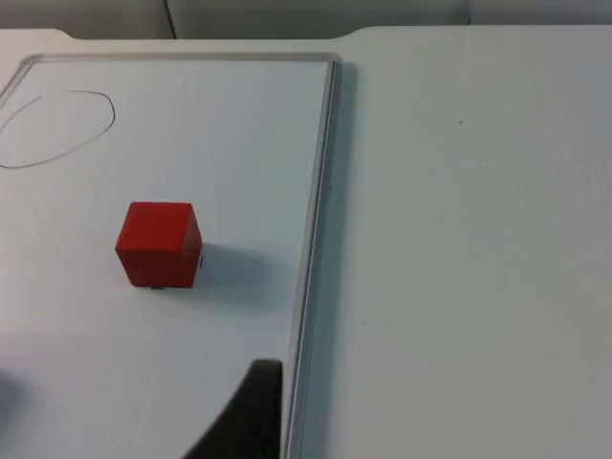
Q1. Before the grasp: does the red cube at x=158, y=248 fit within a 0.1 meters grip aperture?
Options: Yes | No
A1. Yes

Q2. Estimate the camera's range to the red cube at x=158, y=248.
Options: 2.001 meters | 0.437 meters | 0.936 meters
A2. 0.437 meters

